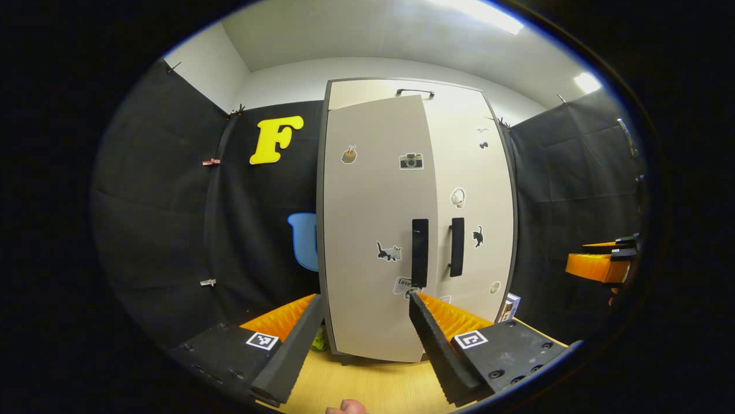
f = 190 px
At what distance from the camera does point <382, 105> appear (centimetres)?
38.4 centimetres
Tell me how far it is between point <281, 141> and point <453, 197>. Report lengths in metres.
0.895 metres
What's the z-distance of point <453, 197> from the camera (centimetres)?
38.0 centimetres
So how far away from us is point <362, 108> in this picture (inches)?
15.9 inches
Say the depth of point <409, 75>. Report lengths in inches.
36.9 inches
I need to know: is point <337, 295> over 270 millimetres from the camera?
yep
